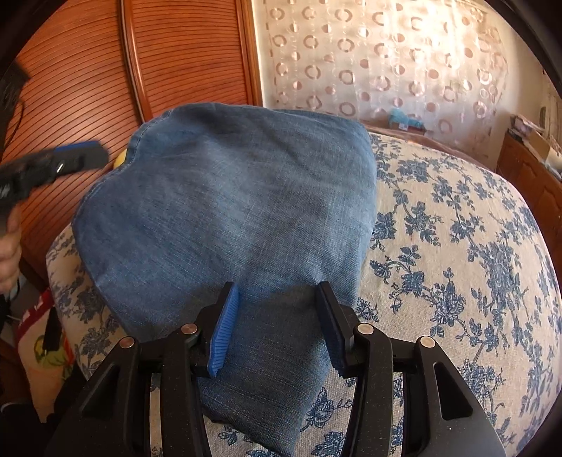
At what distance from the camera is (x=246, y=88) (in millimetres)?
1070

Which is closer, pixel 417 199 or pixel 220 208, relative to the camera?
pixel 220 208

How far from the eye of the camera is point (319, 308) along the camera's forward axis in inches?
3.96

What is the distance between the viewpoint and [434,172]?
0.762 feet

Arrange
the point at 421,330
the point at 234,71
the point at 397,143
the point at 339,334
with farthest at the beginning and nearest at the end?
the point at 234,71 → the point at 397,143 → the point at 421,330 → the point at 339,334

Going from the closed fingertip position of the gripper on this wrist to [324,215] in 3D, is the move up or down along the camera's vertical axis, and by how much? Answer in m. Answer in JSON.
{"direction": "up", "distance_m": 0.048}

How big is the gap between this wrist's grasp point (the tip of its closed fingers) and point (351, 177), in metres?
0.098

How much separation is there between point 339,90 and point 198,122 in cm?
192.8

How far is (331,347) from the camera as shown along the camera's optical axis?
0.257ft

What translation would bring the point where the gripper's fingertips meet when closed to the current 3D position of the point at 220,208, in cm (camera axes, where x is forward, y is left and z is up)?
(0.9, 3.7, 5.3)

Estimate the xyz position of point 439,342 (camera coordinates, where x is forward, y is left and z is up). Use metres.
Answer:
(0.093, -0.103, -0.068)

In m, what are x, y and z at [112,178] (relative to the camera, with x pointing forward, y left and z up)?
(0.173, 0.168, 0.057)

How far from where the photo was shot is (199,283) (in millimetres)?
115

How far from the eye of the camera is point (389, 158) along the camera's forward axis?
26.1 cm

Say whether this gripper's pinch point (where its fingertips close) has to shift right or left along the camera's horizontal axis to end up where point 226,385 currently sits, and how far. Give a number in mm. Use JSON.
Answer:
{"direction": "left", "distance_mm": 23}

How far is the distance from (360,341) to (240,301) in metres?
0.063

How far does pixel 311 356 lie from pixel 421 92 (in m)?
2.073

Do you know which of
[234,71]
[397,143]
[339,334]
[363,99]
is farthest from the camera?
[363,99]

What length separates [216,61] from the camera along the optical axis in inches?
31.52

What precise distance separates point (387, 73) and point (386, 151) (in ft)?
5.765

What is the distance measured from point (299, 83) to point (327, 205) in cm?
214.0

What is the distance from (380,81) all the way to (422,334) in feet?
6.616

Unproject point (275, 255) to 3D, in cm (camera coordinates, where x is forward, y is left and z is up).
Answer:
(12.1, 0.0, -1.2)

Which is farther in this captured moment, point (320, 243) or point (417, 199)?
point (417, 199)

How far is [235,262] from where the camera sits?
0.395 feet

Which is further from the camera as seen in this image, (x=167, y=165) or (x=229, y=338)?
(x=167, y=165)

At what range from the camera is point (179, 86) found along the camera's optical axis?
2.316ft
